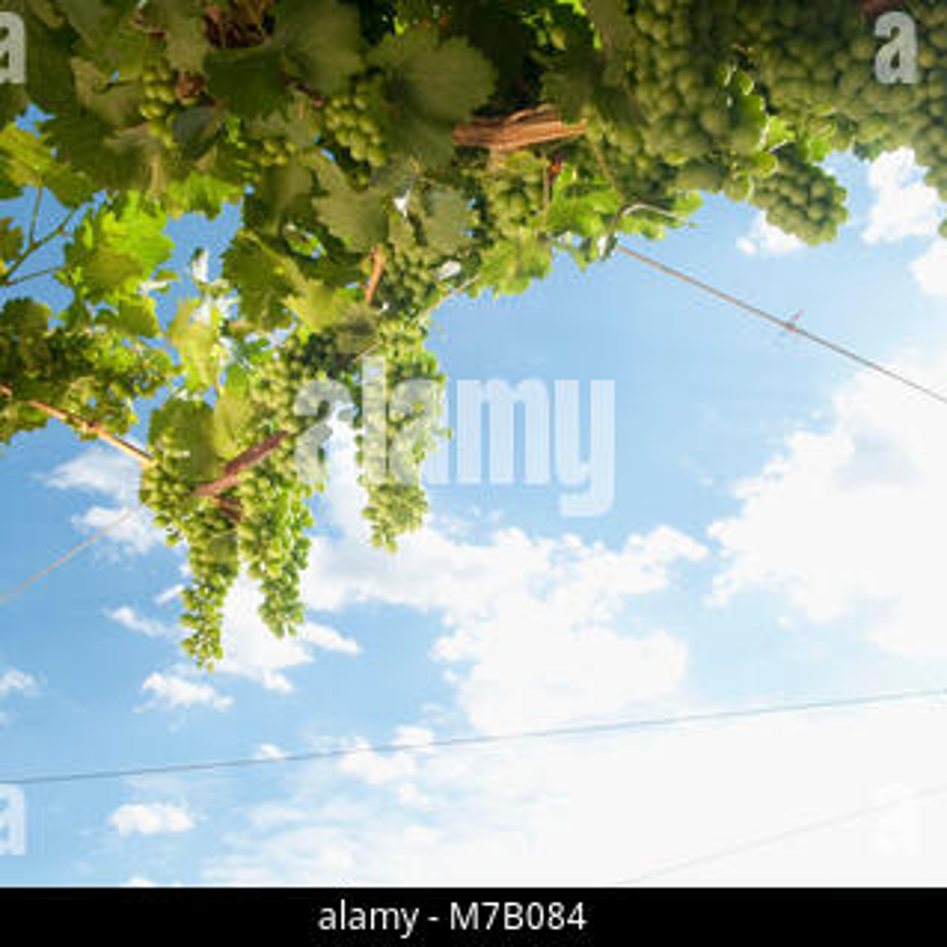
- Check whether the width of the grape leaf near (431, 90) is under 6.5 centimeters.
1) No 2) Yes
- 1) No
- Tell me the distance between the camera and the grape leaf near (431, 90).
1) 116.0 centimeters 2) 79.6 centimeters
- 2) 79.6 centimeters
